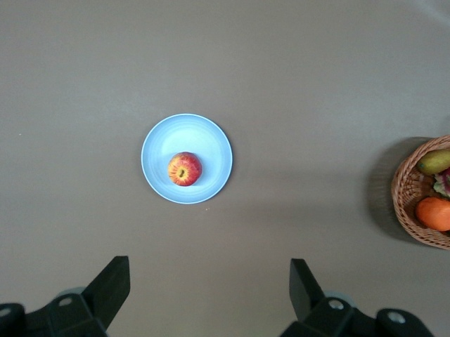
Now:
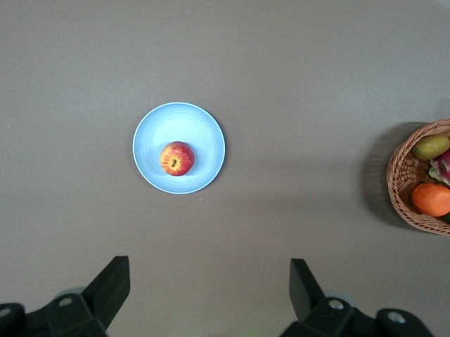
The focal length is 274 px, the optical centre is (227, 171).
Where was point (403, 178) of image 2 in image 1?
[408, 192]
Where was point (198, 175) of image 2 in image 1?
[205, 185]
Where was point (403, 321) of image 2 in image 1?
on the gripper
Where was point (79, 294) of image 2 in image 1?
on the gripper
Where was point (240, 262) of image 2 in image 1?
[245, 274]
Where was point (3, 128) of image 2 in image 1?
[15, 135]
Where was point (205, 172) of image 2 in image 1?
[212, 183]
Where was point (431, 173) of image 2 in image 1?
[436, 187]
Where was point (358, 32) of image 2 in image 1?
[363, 49]
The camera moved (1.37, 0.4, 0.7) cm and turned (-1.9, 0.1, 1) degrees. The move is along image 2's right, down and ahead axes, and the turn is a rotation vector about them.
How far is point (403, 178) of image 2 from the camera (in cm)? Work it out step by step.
In image 1: (408, 192)
Lens distortion: small
Corrected for the turn = (408, 192) rotated by (1.9, -0.1, -1) degrees = (407, 180)
Parallax in x = 407 - 403 = 4 px, too small to triangulate
Estimated depth ≈ 61.2 cm
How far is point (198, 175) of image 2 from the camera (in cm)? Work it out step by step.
In image 1: (205, 185)
Lens distortion: small
Corrected for the turn = (205, 185) rotated by (1.9, -0.1, -1) degrees = (205, 176)
Parallax in x = 205 - 198 = 7 px, too small to triangulate
Estimated depth ≈ 61.2 cm
